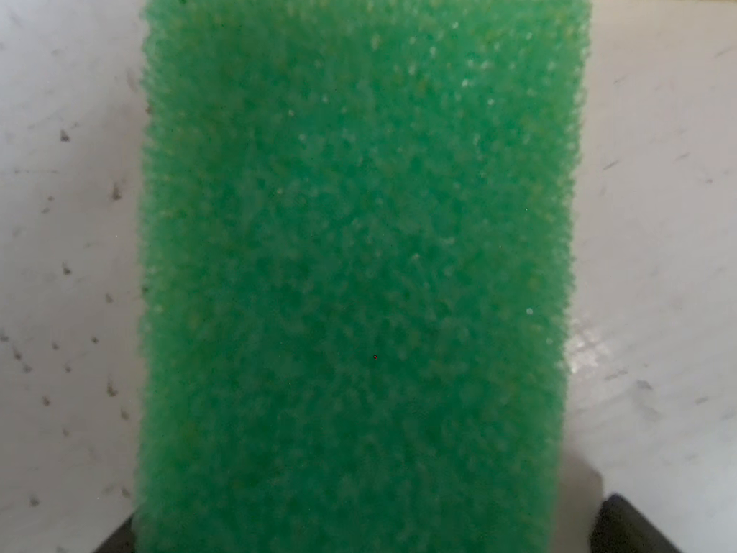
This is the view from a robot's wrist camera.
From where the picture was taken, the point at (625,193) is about 3.6 inches away.
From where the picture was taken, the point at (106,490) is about 4.0 inches away.
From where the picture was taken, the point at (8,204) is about 3.8 inches away.
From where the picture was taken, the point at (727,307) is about 3.6 inches away.
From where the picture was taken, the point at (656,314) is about 3.7 inches away.
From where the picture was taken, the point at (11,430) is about 4.0 inches away.
